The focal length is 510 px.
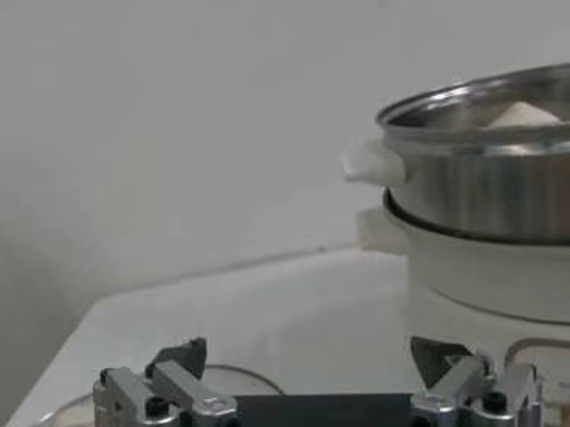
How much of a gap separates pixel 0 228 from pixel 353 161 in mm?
579

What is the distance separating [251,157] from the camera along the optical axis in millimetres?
713

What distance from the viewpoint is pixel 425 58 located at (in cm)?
67.7

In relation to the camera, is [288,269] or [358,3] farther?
[288,269]

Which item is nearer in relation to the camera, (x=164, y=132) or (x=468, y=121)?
(x=468, y=121)

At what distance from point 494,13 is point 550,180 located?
1.513ft

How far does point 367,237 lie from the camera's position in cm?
42.4

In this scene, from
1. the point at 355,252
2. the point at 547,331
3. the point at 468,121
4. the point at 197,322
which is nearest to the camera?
the point at 547,331

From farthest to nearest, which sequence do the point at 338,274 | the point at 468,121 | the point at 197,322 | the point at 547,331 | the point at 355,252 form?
the point at 355,252 > the point at 338,274 > the point at 197,322 > the point at 468,121 > the point at 547,331

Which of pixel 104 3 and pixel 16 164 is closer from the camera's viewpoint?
pixel 104 3

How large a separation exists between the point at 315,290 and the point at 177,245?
22.8 cm

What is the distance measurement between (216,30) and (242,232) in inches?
11.01

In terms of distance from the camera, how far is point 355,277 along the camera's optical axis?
0.66 m

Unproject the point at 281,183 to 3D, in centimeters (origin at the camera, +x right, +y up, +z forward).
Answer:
(-0.5, 4.2, 72.6)

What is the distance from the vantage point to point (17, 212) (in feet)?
2.39

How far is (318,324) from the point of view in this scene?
0.57m

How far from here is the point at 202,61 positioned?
67.3 cm

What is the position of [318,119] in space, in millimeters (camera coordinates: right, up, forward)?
(46, 127, 700)

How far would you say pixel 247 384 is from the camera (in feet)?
1.56

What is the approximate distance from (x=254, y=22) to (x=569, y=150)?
0.48 metres

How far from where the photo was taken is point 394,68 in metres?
0.68

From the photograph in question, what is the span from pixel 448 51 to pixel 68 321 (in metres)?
0.68

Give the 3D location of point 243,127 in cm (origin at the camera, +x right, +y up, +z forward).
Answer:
(-5.6, 11.7, 70.1)
